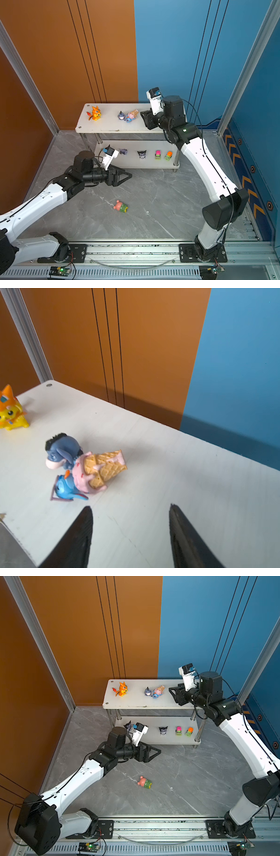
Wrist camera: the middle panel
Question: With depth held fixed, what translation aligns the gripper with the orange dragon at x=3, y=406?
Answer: left by 16.0 cm, up by 1.6 cm

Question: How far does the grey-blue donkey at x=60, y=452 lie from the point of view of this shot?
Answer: 16.6 cm

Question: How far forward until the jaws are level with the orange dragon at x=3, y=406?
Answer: 12.8 cm

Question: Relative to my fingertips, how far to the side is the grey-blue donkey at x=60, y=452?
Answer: left by 7.2 cm

